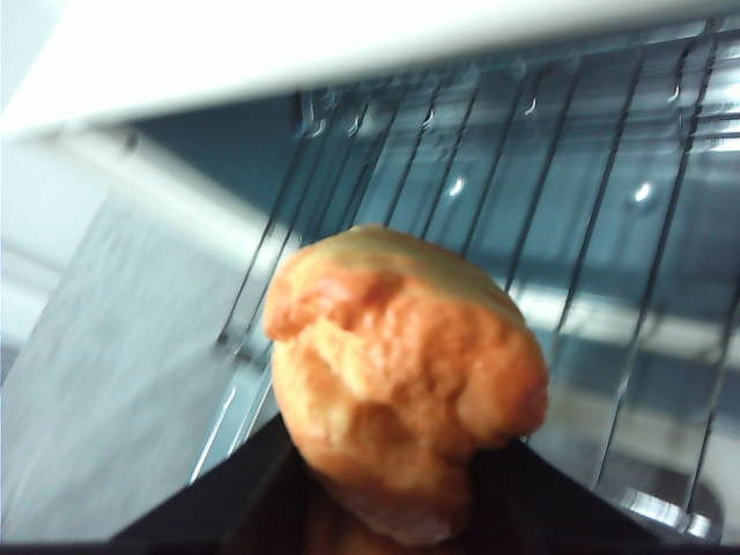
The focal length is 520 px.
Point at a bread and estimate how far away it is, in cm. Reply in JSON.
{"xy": [409, 367], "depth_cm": 7.9}
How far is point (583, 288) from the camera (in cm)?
23.5
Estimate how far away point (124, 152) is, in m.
0.240
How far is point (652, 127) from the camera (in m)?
0.239
